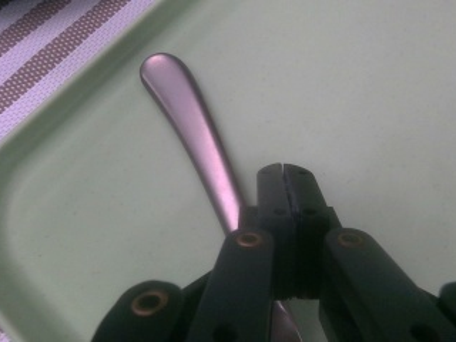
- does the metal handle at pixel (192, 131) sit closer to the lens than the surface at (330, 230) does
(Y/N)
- N
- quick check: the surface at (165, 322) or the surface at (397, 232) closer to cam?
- The surface at (165, 322)
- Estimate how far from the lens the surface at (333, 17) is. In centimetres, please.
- Approx. 13.2 centimetres
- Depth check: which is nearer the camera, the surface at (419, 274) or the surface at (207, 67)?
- The surface at (419, 274)
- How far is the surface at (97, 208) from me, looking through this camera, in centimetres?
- Approx. 12.0 centimetres
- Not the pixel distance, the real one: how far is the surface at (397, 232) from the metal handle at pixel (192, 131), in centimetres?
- Approx. 8.6 centimetres
